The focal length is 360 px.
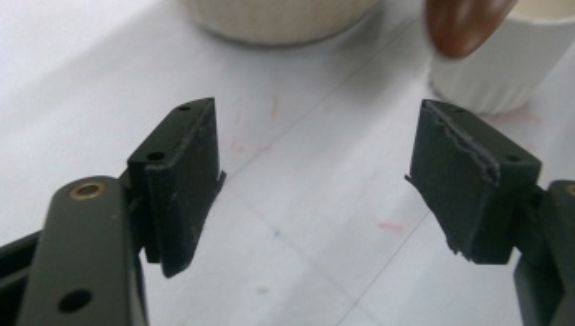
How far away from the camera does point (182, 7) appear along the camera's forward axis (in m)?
0.251

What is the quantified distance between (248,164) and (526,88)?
0.158 metres

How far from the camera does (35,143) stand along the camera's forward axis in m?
0.223

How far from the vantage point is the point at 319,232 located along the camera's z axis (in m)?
0.182

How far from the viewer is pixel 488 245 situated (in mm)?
86

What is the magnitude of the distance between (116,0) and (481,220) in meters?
0.329

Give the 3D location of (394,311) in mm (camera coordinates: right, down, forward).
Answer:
(48, 67, 160)

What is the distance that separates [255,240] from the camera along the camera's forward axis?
182 millimetres

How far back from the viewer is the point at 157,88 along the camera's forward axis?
0.244 metres

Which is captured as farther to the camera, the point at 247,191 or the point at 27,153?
the point at 27,153

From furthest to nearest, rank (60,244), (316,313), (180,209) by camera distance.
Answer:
(316,313) > (180,209) > (60,244)

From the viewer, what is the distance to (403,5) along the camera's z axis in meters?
0.277

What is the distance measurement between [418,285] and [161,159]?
0.445 ft

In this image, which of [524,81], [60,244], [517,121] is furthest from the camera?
[517,121]

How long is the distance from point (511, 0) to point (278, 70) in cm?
14.3

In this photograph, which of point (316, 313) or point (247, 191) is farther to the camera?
point (247, 191)

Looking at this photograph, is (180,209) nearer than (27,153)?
Yes

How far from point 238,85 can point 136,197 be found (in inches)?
6.77

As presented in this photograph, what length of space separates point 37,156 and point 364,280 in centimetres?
20.3

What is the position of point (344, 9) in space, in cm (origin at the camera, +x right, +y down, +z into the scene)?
(3.8, -10.2, 23.5)

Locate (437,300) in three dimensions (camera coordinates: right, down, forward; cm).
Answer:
(6.8, 6.2, 16.1)

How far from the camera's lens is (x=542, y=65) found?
0.580 feet

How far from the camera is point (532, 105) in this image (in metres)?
0.218
